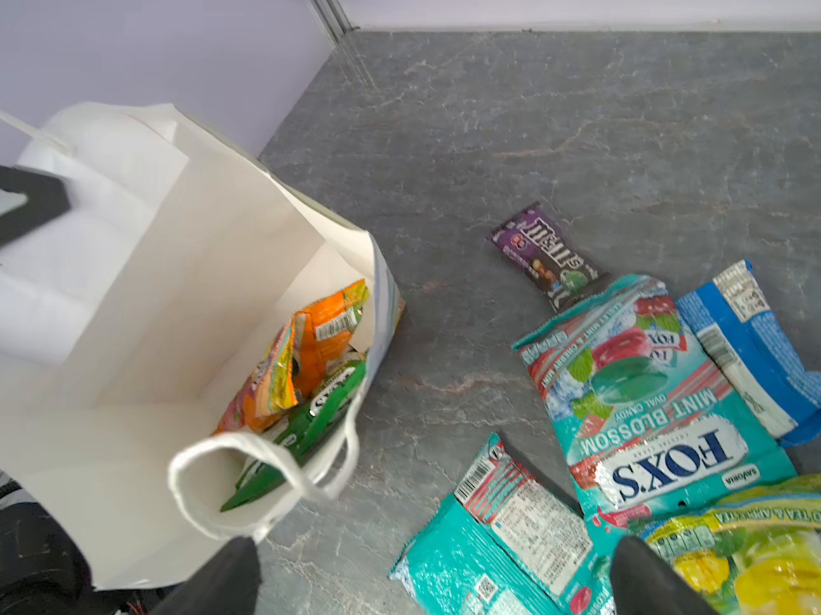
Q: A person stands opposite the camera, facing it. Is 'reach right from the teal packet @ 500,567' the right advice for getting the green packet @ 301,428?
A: yes
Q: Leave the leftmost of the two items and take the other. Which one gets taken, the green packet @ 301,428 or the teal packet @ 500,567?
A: the teal packet
